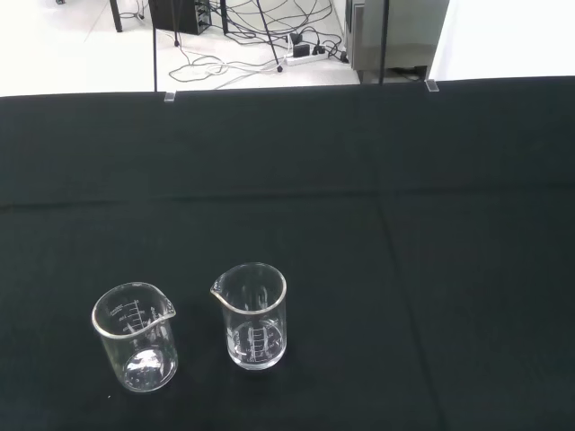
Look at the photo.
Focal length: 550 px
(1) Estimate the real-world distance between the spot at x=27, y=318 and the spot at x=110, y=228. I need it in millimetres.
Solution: 164 mm.
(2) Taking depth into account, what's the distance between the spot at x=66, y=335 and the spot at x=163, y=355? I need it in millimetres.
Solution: 142 mm.
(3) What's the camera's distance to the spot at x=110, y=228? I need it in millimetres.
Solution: 753 mm.
